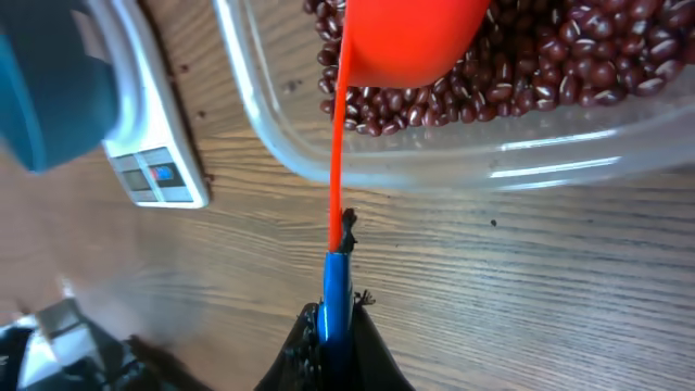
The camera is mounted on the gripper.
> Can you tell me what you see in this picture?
I'm holding a red-orange scoop with a blue section on its handle over a clear container of dark red beans on a wooden table, with a white scale and a blue cup off to the left.
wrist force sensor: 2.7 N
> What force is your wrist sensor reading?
2.7 N
> does pixel x=149, y=244 sit closer to the lens than the beans seen at x=544, y=54 does
(yes/no)
No.
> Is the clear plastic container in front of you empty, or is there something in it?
It isn't empty; it has a layer of dark red beans in it.
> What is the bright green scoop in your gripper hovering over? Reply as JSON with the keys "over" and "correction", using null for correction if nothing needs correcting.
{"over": "a clear container of beans", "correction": "the scoop is red-orange, not green"}
